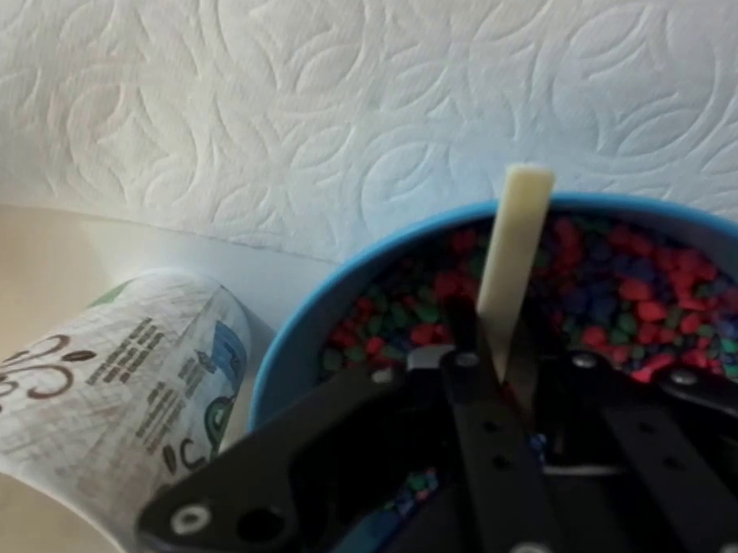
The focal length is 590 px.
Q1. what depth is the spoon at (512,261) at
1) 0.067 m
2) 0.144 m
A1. 2

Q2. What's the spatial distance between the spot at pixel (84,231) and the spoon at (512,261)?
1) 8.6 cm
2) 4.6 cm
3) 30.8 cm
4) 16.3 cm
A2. 4

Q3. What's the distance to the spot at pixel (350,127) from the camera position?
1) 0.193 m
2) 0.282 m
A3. 1

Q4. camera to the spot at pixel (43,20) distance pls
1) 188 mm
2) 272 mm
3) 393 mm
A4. 1

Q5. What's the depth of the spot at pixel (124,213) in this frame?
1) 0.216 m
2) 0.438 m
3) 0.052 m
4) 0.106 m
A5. 1

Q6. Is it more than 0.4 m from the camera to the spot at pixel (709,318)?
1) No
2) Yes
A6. 1

